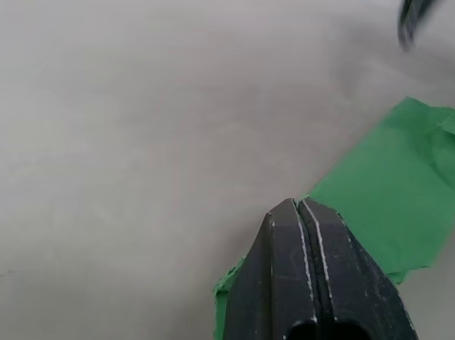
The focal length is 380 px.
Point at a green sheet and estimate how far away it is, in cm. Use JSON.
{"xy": [398, 189], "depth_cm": 12.3}
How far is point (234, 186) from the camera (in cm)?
11.3
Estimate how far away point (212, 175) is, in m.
0.114
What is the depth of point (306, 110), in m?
0.144
